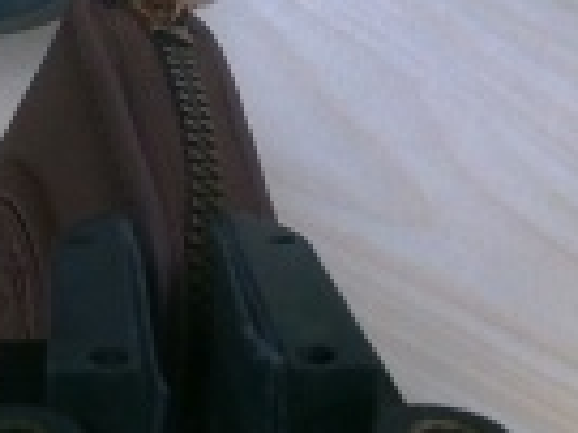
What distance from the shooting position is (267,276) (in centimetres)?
9.6

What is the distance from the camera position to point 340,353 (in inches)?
3.26

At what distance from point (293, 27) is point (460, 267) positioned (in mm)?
75

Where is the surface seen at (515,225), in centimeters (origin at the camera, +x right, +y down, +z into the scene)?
(5.6, 0.2, 25.5)

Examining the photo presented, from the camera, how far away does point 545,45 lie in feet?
0.825

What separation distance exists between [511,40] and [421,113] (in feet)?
0.091

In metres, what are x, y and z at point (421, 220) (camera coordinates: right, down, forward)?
(0.033, 0.001, 0.253)

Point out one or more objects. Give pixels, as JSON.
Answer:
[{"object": "pouch", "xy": [92, 173]}]

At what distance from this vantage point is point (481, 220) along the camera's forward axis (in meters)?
0.254

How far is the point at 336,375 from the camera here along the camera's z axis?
81 millimetres

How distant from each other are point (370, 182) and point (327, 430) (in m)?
0.173

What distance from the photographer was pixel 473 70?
251 millimetres

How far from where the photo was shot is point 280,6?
245 millimetres

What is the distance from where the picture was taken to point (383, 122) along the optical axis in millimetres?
250

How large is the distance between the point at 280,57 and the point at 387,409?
6.92 inches
